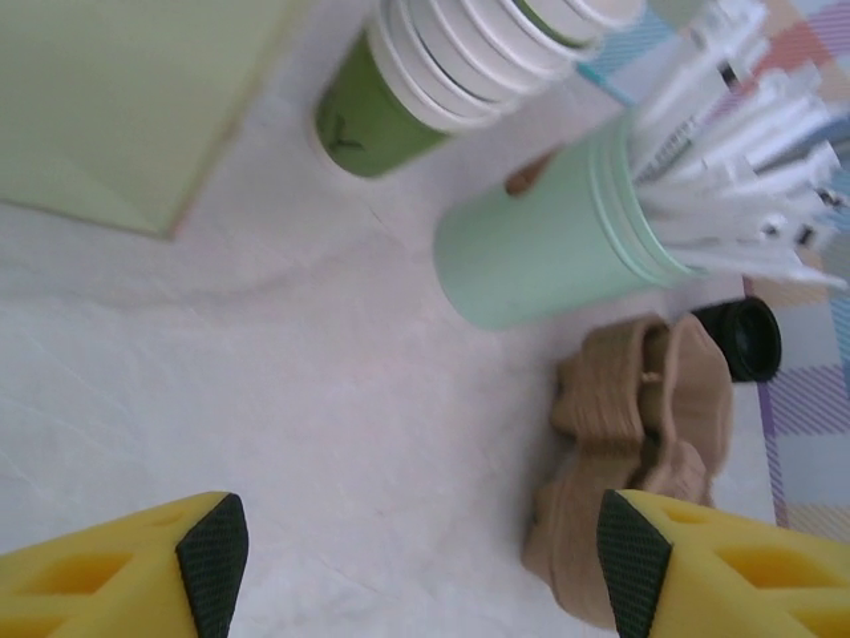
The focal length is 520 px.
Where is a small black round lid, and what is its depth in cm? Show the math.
Location: (741, 339)
Endpoints: (725, 302), (772, 378)
Size in the image = sqrt((772 - 725)^2 + (378 - 302)^2) = 89 px
Actual size: about 9.5 cm
Distance = focal length * actual size / size in the image = 520 * 9.5 / 89 = 55.5 cm
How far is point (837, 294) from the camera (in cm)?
69.2
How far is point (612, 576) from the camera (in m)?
0.088
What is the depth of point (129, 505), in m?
0.239
